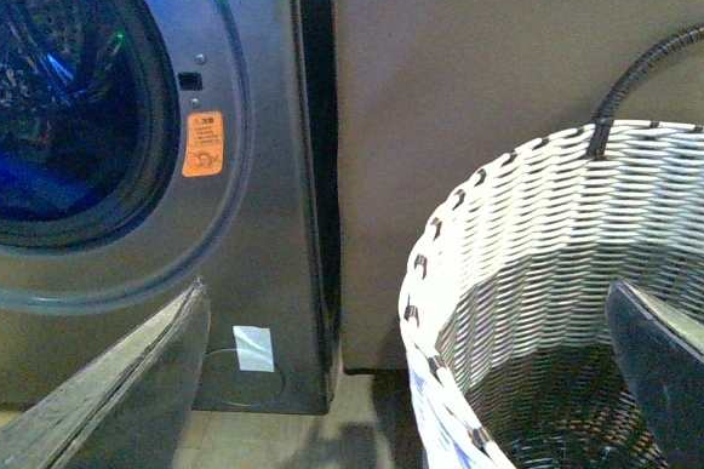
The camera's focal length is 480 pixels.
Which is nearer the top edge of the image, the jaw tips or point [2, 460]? the jaw tips
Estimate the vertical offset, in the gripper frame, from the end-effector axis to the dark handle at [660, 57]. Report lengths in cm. 2.6 down
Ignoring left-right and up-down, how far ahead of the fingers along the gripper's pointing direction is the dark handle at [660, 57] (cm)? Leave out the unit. 27.5
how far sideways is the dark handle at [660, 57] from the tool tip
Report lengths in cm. 21.3 right
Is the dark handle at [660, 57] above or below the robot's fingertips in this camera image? above
